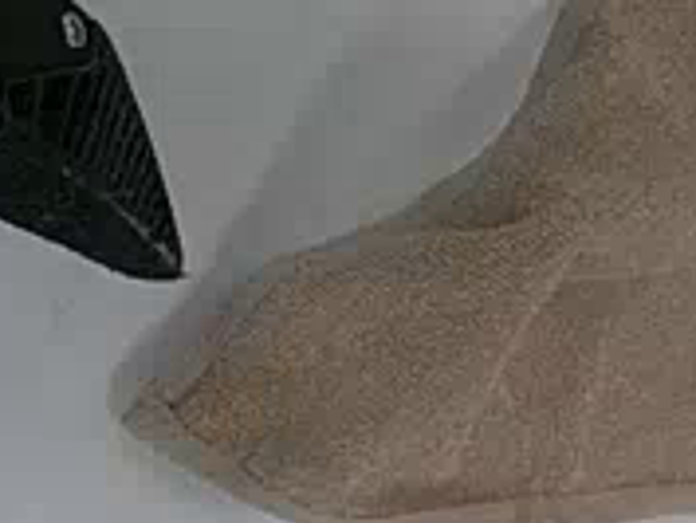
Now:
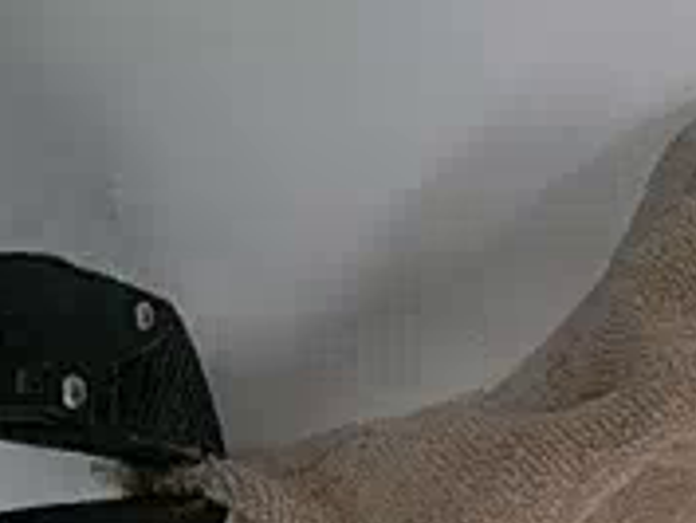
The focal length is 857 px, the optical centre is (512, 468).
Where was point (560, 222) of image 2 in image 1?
[471, 100]
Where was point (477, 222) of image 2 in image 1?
[406, 117]
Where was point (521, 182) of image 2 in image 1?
[433, 74]
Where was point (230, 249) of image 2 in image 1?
[220, 190]
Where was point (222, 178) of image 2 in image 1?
[200, 133]
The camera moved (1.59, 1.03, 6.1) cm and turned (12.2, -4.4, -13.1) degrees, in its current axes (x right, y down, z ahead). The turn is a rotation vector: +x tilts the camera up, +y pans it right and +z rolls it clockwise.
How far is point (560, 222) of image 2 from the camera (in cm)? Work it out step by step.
Match in image 1: (471, 100)
Lens distortion: small
Without the rotation = (471, 100) rotated by (-12.2, 4.4, 13.1) degrees = (596, 306)
Parallax in y = 306 - 222 = 84 px
Pixels from centre = 306 - 468 = -162 px
Depth = (focal length * move down - pixels from centre * move ahead) / parallax = (857 * 1.03 - (-162) * 6.1) / 84 = (882.71 - (-988.2)) / 84 = 1870.91 / 84 = 22.3 cm
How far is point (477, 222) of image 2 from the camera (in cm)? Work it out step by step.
Match in image 1: (406, 117)
Lens distortion: small
Without the rotation = (406, 117) rotated by (-12.2, 4.4, 13.1) degrees = (533, 309)
Parallax in y = 309 - 222 = 87 px
Pixels from centre = 309 - 468 = -159 px
Depth = (focal length * move down - pixels from centre * move ahead) / parallax = (857 * 1.03 - (-159) * 6.1) / 87 = (882.71 - (-969.9)) / 87 = 1852.61 / 87 = 21.3 cm
